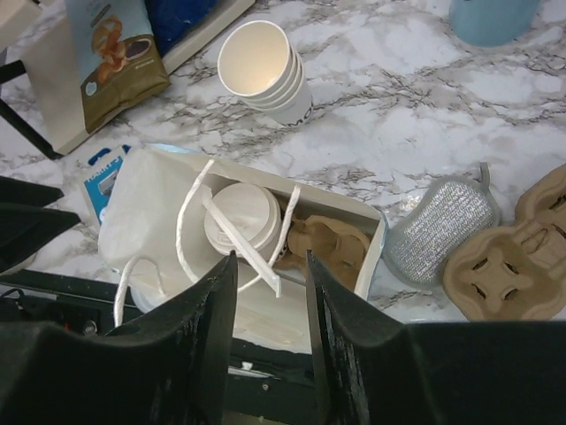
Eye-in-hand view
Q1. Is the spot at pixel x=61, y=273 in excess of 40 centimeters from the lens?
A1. yes

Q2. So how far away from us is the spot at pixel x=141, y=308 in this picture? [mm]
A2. 562 millimeters

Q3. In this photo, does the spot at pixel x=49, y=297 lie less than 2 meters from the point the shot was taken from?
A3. yes

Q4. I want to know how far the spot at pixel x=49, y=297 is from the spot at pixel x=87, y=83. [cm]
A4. 40.9 centimeters

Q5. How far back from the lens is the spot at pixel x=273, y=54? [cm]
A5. 40.7 centimeters

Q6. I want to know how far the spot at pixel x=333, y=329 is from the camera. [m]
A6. 0.070 meters

